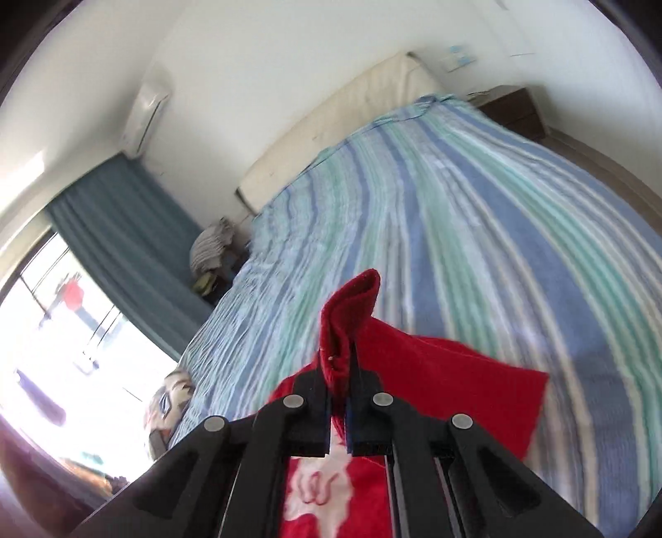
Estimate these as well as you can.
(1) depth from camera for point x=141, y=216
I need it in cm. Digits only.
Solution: 189.0
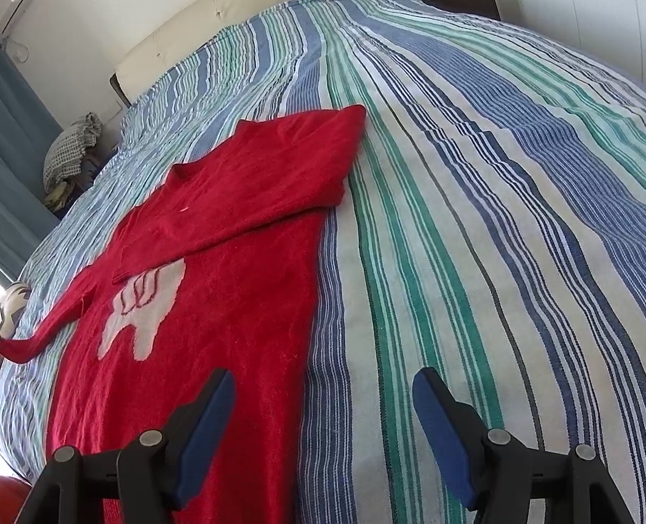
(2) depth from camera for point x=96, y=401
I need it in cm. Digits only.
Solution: 20.1
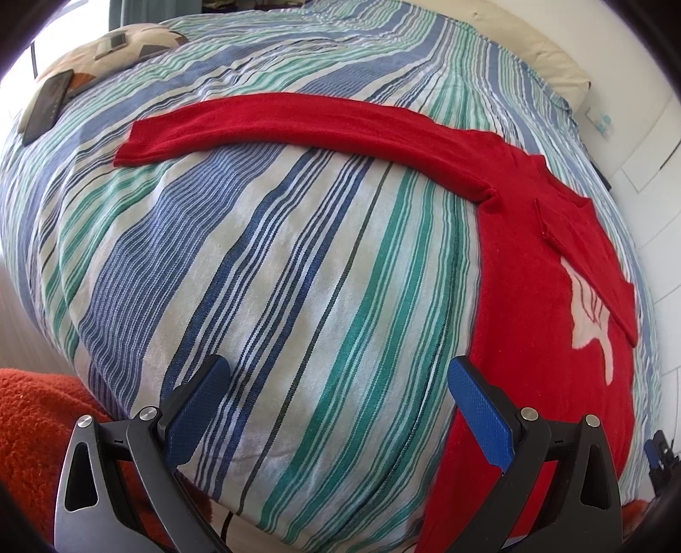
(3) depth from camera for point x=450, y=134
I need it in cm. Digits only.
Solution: 23.9
